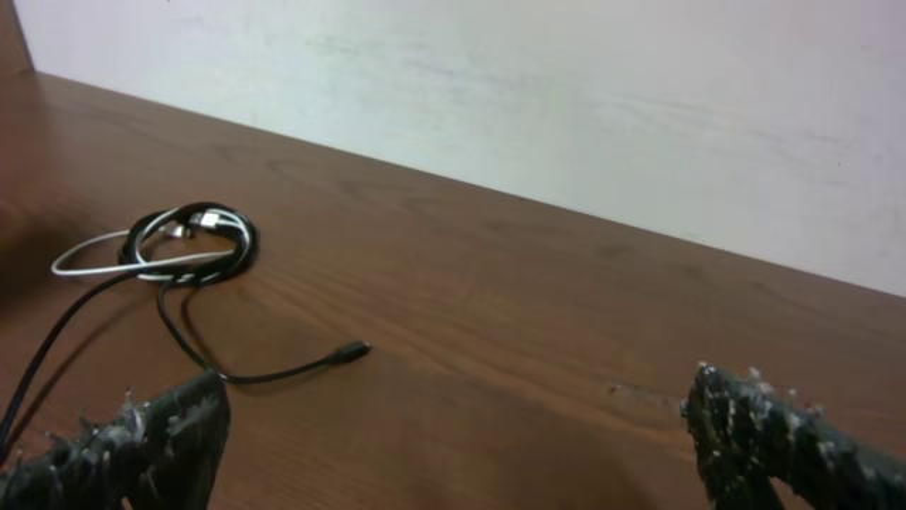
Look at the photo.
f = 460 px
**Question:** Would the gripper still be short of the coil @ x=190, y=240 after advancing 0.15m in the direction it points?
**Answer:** Yes

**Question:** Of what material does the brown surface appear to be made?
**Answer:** Wood or wood veneer

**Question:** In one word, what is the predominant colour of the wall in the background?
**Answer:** White

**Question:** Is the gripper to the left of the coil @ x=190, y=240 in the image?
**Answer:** No

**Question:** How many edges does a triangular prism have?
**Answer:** A triangular prism has nine edges.

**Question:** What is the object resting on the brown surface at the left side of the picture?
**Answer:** It is a coiled bundle of black and white cables.

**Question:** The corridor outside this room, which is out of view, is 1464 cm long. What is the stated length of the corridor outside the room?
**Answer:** 1464 cm

